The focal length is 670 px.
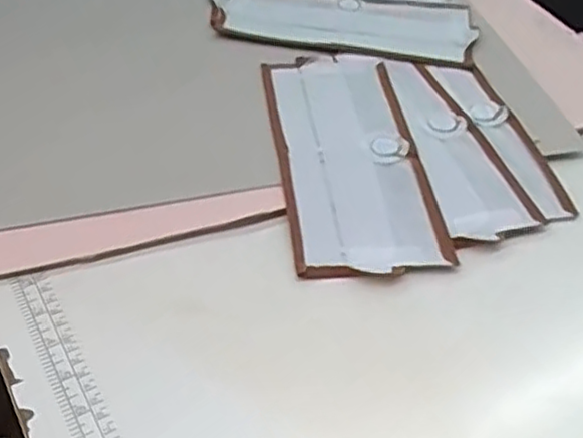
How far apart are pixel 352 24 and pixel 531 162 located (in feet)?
0.76

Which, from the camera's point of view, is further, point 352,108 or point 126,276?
point 352,108

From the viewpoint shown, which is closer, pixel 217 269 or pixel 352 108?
pixel 217 269

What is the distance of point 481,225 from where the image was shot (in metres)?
0.47

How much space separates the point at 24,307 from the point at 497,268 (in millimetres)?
308

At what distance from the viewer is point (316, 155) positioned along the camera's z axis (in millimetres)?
509

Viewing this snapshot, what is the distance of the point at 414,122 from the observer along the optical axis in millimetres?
543

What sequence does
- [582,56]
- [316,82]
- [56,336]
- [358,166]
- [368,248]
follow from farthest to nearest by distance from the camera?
1. [582,56]
2. [316,82]
3. [358,166]
4. [368,248]
5. [56,336]

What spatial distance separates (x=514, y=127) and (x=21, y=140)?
49.9cm

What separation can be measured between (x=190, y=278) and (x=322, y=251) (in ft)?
0.30

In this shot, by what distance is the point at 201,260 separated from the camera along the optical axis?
17.11 inches

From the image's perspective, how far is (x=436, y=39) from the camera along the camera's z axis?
25.32 inches

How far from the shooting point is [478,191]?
1.621ft

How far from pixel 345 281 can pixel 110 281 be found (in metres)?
0.15

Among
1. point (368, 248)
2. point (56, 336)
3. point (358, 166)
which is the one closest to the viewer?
point (56, 336)

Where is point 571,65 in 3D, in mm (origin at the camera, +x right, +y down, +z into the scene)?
(248, -136, 622)

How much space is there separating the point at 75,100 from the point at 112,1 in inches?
4.22

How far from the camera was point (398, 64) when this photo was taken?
611mm

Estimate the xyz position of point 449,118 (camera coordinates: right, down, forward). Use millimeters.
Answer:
(126, -81, 553)

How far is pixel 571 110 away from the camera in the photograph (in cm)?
57.7

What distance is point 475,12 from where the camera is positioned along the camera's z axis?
67.3 centimetres

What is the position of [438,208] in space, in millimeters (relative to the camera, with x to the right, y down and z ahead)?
(102, -7, 480)

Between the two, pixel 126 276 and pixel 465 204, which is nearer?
pixel 126 276
